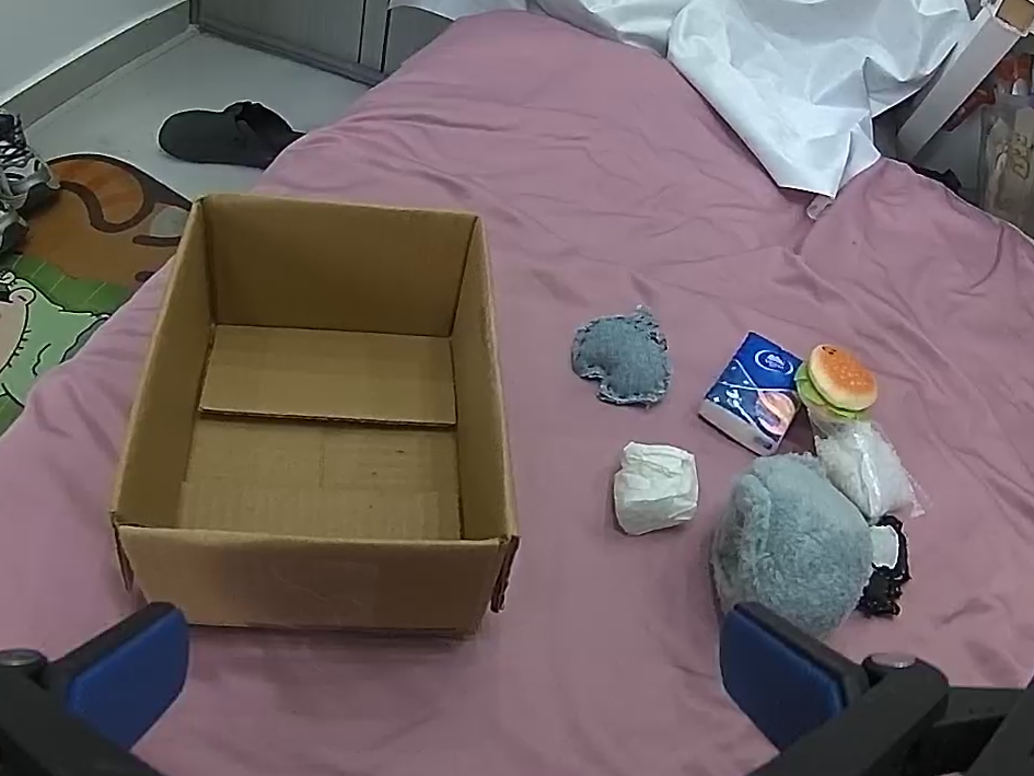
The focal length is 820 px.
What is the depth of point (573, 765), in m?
0.345
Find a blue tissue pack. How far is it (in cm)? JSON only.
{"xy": [748, 389], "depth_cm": 46.7}
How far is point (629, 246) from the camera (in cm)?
56.9
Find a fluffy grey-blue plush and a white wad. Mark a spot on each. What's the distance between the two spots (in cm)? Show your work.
Fluffy grey-blue plush: pixel (792, 545), depth ≈ 34.4 cm
White wad: pixel (655, 487), depth ≈ 41.5 cm
Gap across the image ≈ 5.3 cm
Depth gap = 41.5 − 34.4 = 7.1 cm
Straight-line distance = √(gap across the image² + depth gap²) = √(5.3² + 7.1²) = 8.9 cm
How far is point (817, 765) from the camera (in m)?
0.070
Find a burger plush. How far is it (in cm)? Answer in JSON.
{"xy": [836, 378], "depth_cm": 44.4}
